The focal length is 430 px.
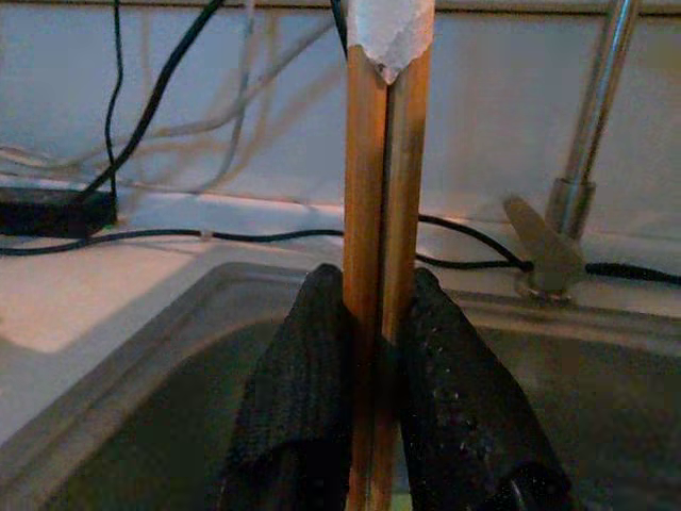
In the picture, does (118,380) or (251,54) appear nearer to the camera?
(118,380)

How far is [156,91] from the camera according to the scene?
11.33 inches

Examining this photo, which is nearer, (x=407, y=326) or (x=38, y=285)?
(x=407, y=326)

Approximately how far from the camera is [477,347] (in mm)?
69

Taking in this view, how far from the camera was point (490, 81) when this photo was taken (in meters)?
0.314

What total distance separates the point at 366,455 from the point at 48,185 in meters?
0.446

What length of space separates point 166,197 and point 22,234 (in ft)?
0.414

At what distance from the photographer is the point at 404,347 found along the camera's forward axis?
7.8 cm

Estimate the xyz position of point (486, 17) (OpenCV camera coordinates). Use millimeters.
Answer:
(105, -165, 298)

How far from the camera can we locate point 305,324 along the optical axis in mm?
74

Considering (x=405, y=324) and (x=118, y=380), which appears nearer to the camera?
(x=405, y=324)

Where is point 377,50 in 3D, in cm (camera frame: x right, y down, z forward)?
(0.7, -3.4, 7.2)

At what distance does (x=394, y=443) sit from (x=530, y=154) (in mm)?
299

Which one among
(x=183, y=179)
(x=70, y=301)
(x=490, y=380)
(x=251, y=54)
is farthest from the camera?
(x=183, y=179)

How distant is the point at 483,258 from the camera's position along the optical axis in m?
0.351

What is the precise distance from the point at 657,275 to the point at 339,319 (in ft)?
1.220

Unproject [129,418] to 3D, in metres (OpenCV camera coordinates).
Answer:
(-0.099, 0.080, 0.200)

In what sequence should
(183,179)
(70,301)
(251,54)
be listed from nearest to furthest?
1. (70,301)
2. (251,54)
3. (183,179)

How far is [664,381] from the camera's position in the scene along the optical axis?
0.274m

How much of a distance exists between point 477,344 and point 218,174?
1.167ft

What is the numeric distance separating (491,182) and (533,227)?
0.080 meters

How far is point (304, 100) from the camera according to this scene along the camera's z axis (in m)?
0.344

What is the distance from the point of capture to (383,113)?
0.075m
